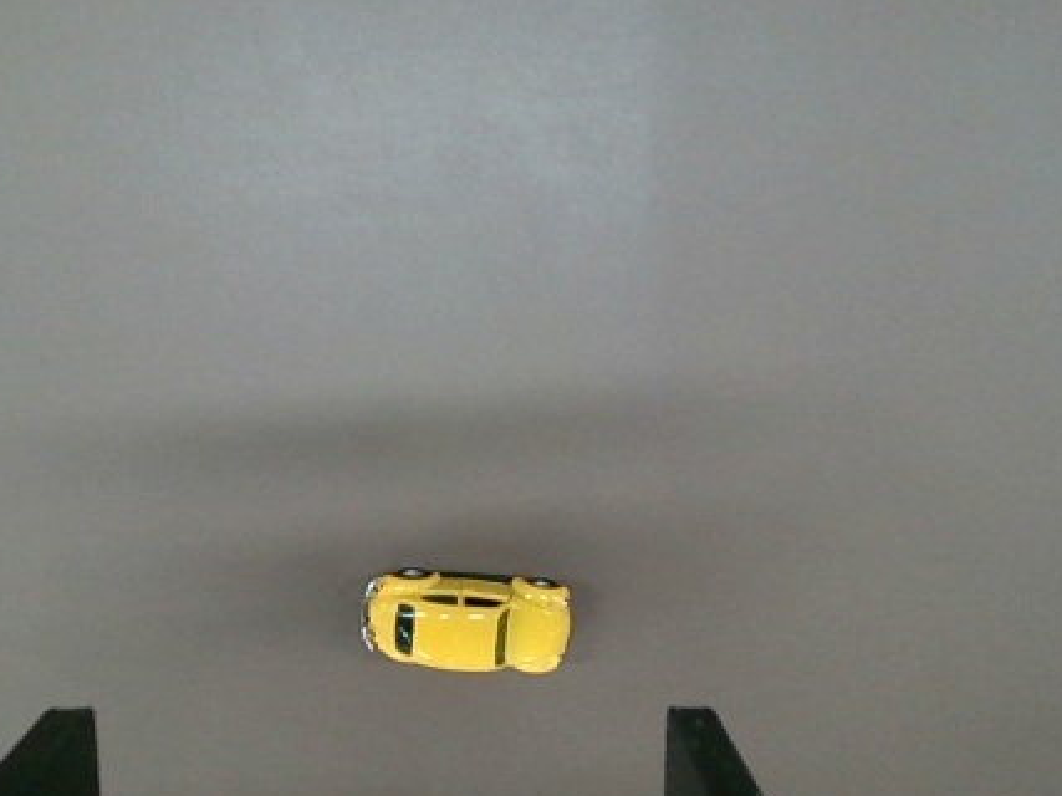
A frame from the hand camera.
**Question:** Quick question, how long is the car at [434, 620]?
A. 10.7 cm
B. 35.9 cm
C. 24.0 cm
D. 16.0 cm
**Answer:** A. 10.7 cm

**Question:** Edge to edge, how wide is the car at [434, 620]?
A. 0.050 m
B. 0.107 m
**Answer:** A. 0.050 m

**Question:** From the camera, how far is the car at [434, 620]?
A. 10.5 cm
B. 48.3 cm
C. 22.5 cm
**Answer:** B. 48.3 cm

